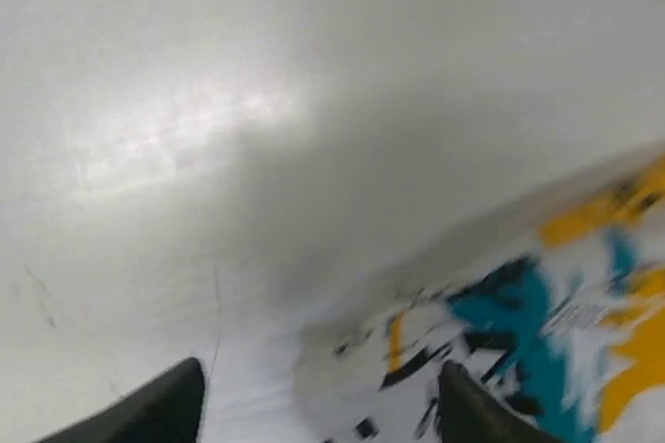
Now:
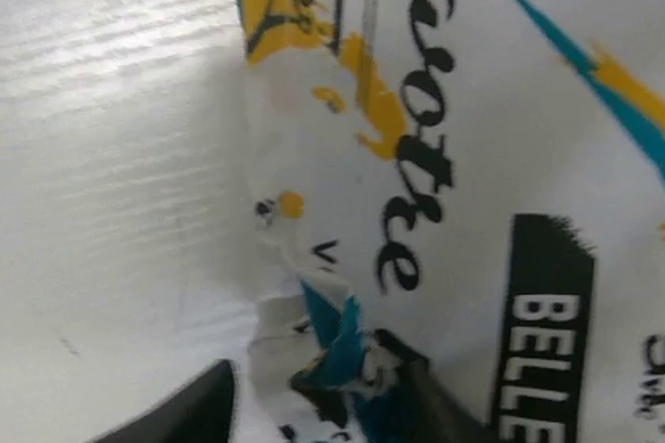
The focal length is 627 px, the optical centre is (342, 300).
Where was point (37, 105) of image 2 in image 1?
[106, 189]
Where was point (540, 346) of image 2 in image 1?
moved
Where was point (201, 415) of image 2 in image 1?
on the gripper
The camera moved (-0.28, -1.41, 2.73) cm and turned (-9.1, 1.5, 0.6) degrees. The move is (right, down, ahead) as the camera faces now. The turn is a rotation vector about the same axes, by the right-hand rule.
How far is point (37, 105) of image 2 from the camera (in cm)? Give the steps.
In image 1: (106, 189)
Lens distortion: small
Corrected for the turn = (106, 189) rotated by (9.1, -1.5, -0.6) degrees = (75, 83)
Shift in x = 75 - 37 = 38 px
Pixels from centre = 75 - 342 = -267 px
Depth = (focal length * move right - pixels from centre * move ahead) / shift = (627 * (-0.28) - (-267) * 2.73) / 38 = (-175.56 - (-728.91)) / 38 = 553.35 / 38 = 14.6 cm
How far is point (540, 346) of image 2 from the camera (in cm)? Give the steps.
In image 1: it moved, so can't triangulate
Depth ≈ 13.7 cm
